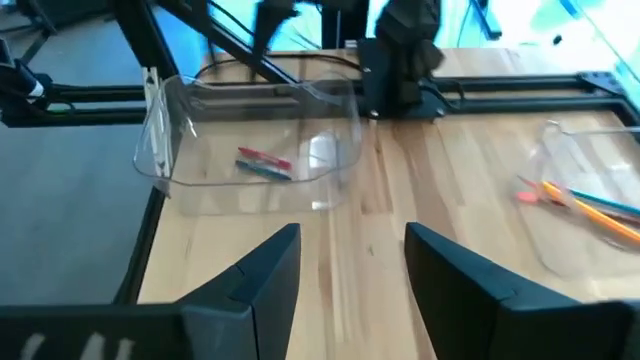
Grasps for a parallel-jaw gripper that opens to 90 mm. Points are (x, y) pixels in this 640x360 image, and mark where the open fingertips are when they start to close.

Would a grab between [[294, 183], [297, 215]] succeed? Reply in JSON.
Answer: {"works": false, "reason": "slips"}

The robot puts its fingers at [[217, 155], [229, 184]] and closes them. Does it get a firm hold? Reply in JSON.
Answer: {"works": false, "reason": "misses"}

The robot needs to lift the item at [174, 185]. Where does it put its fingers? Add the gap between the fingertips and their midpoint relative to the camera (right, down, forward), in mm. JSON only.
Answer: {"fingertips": [[218, 211], [220, 182]], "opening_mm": 43, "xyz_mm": [-134, 20, 408]}

